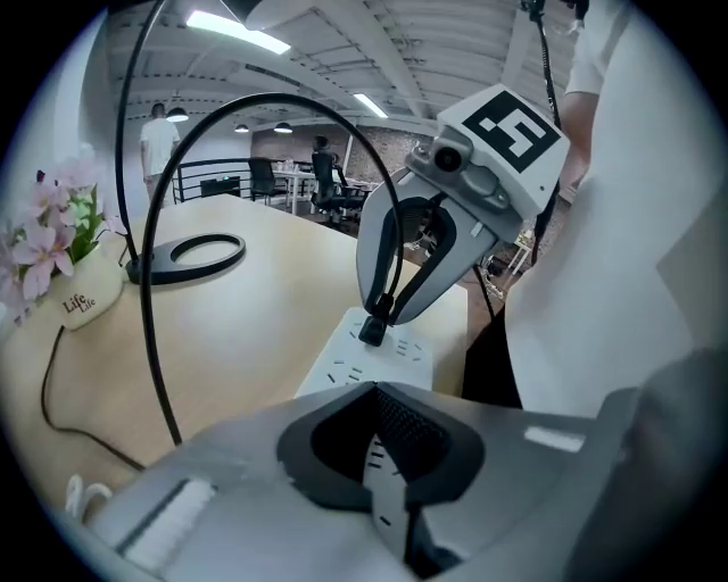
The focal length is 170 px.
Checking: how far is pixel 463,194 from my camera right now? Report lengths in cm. The depth is 10.1 cm.
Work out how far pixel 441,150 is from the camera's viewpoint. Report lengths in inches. Depth: 3.4 in.
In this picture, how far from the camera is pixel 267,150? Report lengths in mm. It's roughly 3326 mm from the lens.
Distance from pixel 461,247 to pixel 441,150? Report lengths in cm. Estimated: 6.5 cm.
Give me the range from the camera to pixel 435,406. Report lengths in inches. Somewhere near 2.8 in.
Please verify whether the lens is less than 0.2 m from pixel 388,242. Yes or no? yes
